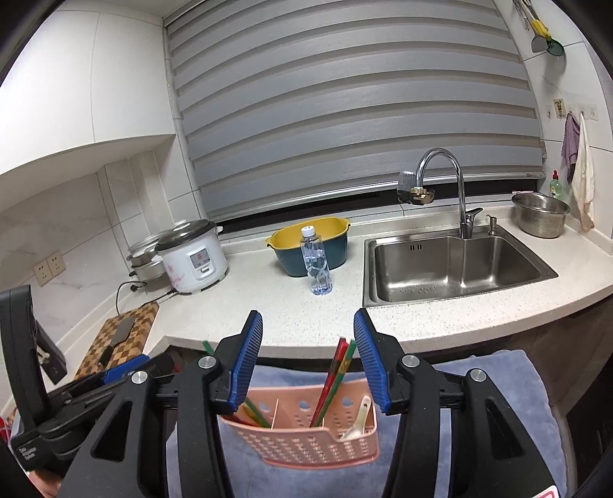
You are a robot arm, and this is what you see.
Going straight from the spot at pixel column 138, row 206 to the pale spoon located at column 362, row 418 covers 129.1 cm.
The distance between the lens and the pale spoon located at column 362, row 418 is 25.0 cm.
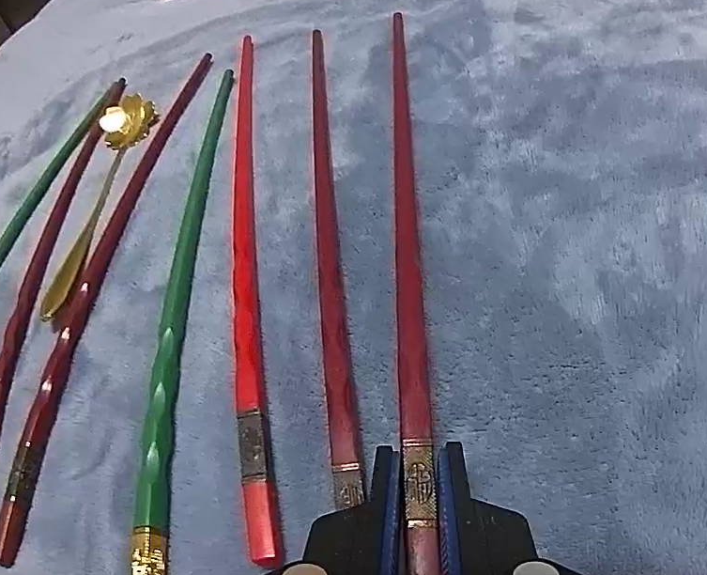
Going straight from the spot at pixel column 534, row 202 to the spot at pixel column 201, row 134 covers 14.0 cm.
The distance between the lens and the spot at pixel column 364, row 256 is 17.1 cm.
